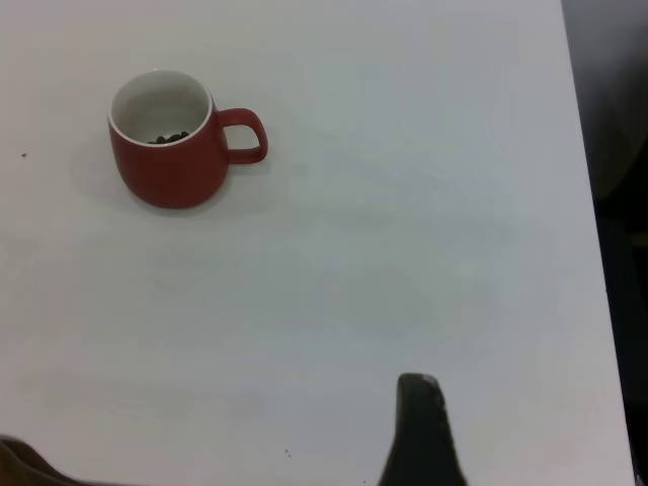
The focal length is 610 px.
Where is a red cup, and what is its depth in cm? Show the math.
Location: (178, 174)
Opposite edges: (139, 76), (218, 188)
Span in the image = sqrt((218 - 139)^2 + (188 - 76)^2) = 137 px
Real span ≈ 10.8 cm
Distance = focal length * real span / span in the image = 610 * 10.8 / 137 = 48.1 cm
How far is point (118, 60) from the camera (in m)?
0.61
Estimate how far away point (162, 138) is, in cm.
54.0
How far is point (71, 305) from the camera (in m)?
0.49
